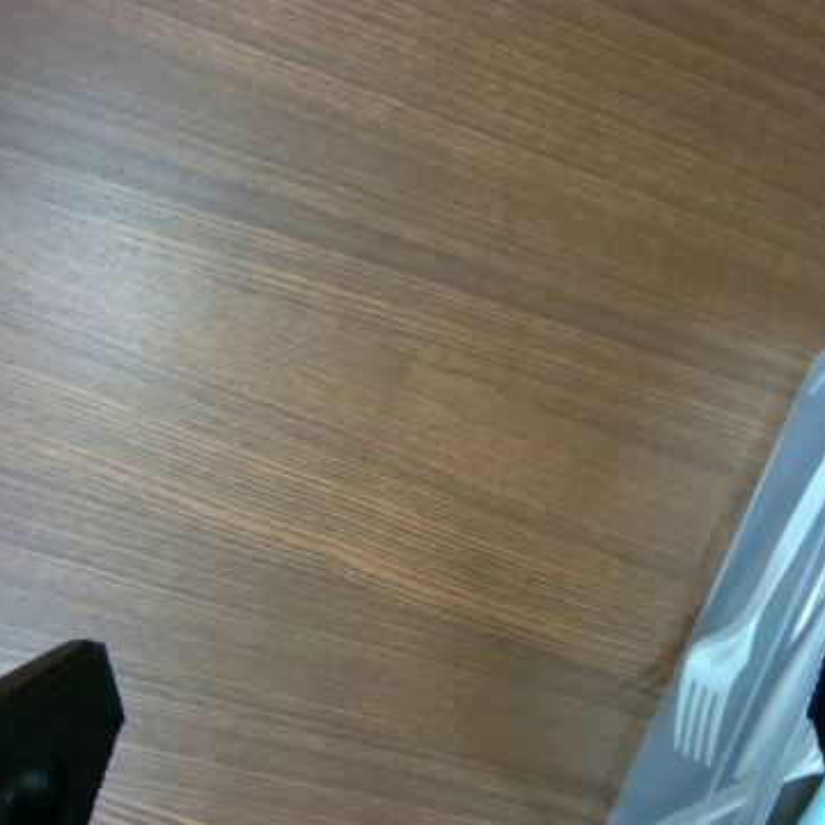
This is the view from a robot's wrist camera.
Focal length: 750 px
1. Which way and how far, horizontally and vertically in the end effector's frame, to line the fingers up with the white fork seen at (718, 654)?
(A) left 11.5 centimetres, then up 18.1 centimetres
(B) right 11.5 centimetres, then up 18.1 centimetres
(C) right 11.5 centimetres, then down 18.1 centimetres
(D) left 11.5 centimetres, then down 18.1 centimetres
C
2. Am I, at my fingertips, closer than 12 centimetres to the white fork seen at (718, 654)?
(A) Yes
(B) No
B
